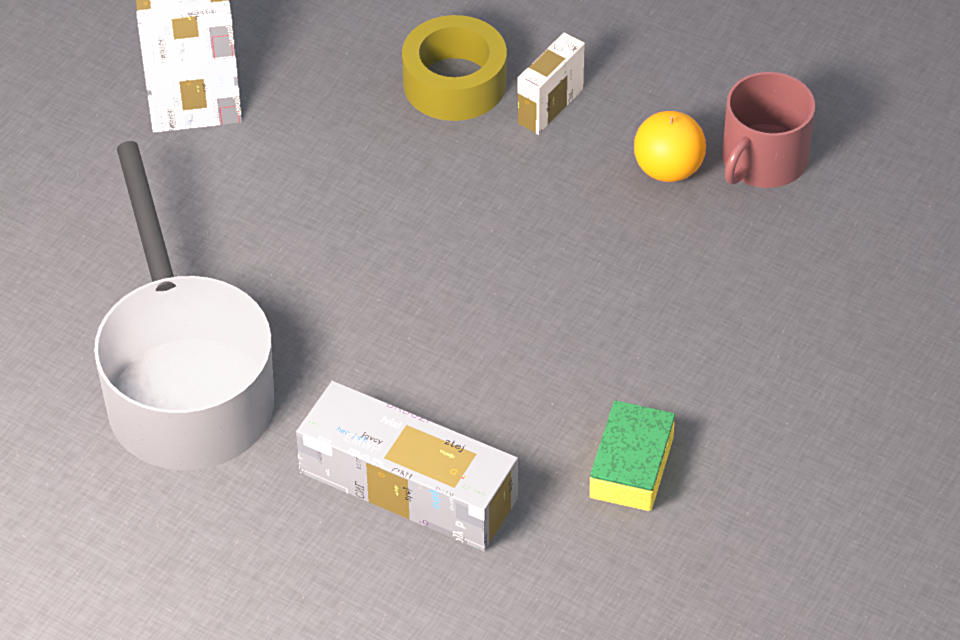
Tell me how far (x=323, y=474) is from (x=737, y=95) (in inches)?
24.57

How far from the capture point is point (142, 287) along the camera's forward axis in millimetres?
2829

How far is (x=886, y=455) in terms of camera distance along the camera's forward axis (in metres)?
2.810

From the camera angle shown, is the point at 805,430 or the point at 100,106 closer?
the point at 805,430

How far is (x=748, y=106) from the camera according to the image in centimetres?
306.1

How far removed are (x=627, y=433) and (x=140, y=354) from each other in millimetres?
500

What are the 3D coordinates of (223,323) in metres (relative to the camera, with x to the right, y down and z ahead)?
(-0.256, 0.003, 2.877)

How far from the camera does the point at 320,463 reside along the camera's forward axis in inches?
109.04

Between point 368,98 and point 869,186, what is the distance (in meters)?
0.547

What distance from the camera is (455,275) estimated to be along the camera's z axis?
2.960 meters

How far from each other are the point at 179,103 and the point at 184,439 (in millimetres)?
458

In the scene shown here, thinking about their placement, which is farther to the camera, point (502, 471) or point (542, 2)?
point (542, 2)

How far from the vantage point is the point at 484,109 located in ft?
10.173

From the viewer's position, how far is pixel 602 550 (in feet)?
8.992

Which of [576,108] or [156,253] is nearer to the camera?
[156,253]

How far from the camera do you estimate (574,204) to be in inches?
118.96

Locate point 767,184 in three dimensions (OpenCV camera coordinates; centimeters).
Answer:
(30.2, -14.2, 303.1)
